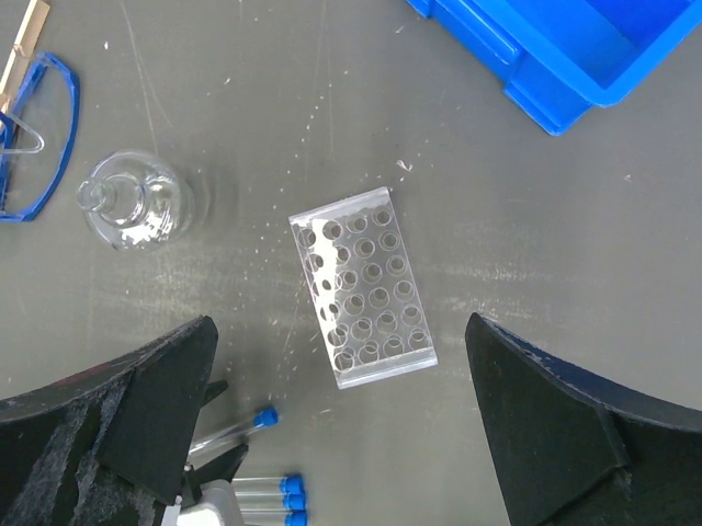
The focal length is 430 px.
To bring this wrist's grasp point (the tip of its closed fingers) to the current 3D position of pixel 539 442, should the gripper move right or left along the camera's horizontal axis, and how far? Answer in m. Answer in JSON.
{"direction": "right", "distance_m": 0.045}

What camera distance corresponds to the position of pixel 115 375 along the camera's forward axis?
0.09 metres

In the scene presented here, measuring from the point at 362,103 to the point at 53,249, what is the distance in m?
0.30

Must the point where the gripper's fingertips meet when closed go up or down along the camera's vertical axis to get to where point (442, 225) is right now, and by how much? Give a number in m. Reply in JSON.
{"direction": "up", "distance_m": 0.053}

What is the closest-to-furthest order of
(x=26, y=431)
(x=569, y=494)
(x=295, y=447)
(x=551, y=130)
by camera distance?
(x=26, y=431) < (x=569, y=494) < (x=551, y=130) < (x=295, y=447)

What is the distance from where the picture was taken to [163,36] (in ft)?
1.17

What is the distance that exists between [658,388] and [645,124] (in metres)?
0.20

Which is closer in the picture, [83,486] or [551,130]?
[83,486]

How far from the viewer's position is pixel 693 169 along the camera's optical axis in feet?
1.03

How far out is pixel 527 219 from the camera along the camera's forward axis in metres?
0.33

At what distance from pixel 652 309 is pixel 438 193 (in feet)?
0.60

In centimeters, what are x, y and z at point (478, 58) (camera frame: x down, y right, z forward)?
(-15.9, 9.8, 32.6)

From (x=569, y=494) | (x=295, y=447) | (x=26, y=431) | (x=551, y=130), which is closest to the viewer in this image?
(x=26, y=431)

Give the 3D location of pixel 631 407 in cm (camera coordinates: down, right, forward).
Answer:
(2.5, 4.9, 7.5)

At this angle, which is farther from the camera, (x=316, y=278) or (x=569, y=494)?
(x=316, y=278)

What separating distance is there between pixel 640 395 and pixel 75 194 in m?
0.42

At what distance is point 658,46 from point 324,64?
224 mm

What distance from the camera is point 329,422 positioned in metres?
0.35

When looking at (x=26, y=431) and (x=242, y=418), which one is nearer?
(x=26, y=431)

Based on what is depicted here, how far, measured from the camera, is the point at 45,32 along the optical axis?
36.9 cm

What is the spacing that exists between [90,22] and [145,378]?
398 millimetres

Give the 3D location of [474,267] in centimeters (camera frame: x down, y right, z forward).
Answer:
(0.1, 9.6, 33.5)

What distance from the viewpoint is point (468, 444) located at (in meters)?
0.34

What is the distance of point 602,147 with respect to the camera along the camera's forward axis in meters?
0.32

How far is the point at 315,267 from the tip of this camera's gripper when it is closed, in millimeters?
200

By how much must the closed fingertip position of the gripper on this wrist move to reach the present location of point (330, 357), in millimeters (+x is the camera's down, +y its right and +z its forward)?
(54, -13, 201)

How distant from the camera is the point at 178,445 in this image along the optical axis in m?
0.12
